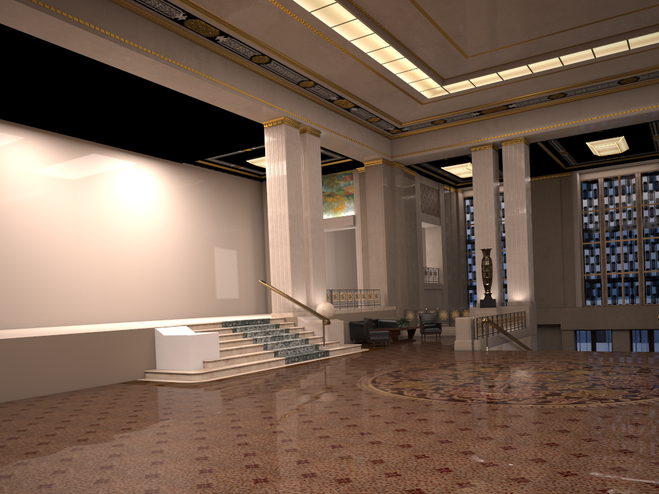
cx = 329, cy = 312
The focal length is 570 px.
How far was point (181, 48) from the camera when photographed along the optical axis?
1204cm

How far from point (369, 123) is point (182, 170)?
6633 millimetres

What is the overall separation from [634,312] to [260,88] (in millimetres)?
16872

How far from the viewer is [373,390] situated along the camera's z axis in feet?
27.3

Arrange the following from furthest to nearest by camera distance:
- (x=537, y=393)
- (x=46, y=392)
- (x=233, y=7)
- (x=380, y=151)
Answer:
(x=380, y=151), (x=233, y=7), (x=46, y=392), (x=537, y=393)

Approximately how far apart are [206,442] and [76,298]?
12.3 m

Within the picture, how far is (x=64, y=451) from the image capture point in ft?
17.7

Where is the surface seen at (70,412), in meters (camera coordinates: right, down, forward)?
(-3.43, 1.33, 7.51)

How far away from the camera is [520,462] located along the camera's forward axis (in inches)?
174

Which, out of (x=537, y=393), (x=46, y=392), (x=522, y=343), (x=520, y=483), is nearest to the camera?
(x=520, y=483)

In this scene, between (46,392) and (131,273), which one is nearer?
(46,392)

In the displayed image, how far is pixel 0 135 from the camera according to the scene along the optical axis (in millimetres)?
14469

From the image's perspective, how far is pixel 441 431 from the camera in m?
5.58

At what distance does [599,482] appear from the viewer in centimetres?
388

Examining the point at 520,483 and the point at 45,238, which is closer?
the point at 520,483

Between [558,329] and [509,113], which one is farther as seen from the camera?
[558,329]

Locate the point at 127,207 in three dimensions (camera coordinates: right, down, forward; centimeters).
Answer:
(-630, -327, 1771)

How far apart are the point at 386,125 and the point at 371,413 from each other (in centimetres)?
1468

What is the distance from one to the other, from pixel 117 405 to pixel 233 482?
432 centimetres

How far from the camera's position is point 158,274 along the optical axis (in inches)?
735

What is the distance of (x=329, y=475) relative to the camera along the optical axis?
4.31m

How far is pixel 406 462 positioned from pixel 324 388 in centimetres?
417

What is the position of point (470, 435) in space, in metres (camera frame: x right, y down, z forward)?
(1.33, 1.17, 5.35)
